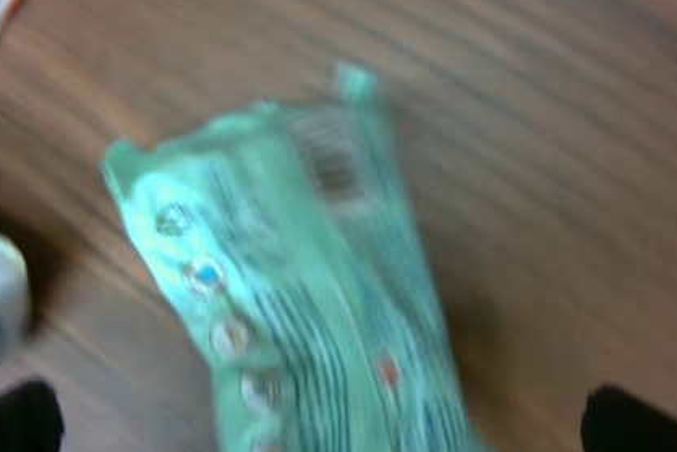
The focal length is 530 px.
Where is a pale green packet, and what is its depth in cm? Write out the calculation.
Location: (347, 436)
Edge pixels: (201, 351), (426, 277)
Span in pixels = sqrt((426 - 201)**2 + (351 - 277)**2) = 237 px
True span ~ 6.7 cm
Depth = focal length * true span / span in pixels = 530 * 6.7 / 237 = 15.0 cm
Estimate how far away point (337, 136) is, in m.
0.15
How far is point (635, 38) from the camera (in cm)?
16.0
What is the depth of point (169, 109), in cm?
16.5
